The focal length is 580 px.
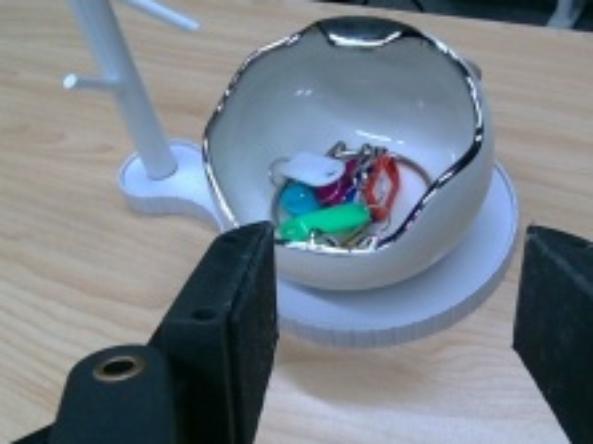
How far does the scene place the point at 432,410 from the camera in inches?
10.09

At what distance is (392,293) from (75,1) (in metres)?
0.218

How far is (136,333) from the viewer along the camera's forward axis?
32.1cm

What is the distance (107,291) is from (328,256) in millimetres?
164

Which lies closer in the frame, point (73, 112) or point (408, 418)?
point (408, 418)

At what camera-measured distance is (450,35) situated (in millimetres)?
469

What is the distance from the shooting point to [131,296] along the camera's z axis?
1.115 feet

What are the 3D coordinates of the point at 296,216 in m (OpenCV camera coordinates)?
(0.001, -0.003, 0.309)

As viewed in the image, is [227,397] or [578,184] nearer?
[227,397]

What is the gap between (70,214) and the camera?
0.401 m

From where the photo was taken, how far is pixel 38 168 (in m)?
0.445

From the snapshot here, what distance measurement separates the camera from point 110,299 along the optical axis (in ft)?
1.122

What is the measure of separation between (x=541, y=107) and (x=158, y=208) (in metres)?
0.266

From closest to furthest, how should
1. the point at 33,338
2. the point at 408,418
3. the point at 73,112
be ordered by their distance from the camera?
the point at 408,418 → the point at 33,338 → the point at 73,112

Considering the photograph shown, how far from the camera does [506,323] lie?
278 millimetres

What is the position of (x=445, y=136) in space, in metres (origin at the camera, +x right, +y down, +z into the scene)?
(0.080, -0.045, 0.304)

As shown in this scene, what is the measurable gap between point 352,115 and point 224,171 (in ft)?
0.293
